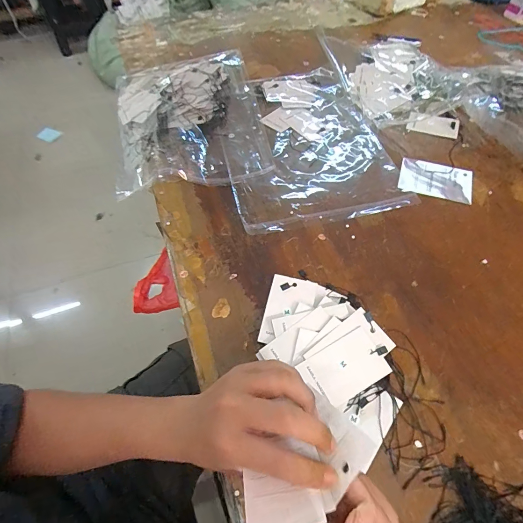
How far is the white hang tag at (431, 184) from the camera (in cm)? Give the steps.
Edges: (399, 173), (472, 189)
True size ≈ 11.1 cm
Size in pixels = √((472 − 399)² + (189 − 173)²) = 75 px
Focal length ≈ 330 px
Distance from the camera = focal length × true size ÷ size in pixels = 330 × 11.1 ÷ 75 = 48.8 cm
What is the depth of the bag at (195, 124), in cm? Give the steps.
Edges: (117, 190), (272, 156)
True size ≈ 27.5 cm
Size in pixels = √((272 − 117)² + (190 − 156)²) = 159 px
Distance from the camera = focal length × true size ÷ size in pixels = 330 × 27.5 ÷ 159 = 57.1 cm
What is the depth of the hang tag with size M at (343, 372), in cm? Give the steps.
Edges: (307, 384), (371, 340)
True size ≈ 7.6 cm
Size in pixels = √((371 − 307)² + (384 − 340)²) = 78 px
Distance from the camera = focal length × true size ÷ size in pixels = 330 × 7.6 ÷ 78 = 32.2 cm
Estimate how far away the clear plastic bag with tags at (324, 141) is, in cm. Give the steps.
Edges: (235, 202), (398, 168)
True size ≈ 27.2 cm
Size in pixels = √((398 − 235)² + (202 − 168)²) = 167 px
Distance from the camera = focal length × true size ÷ size in pixels = 330 × 27.2 ÷ 167 = 53.7 cm
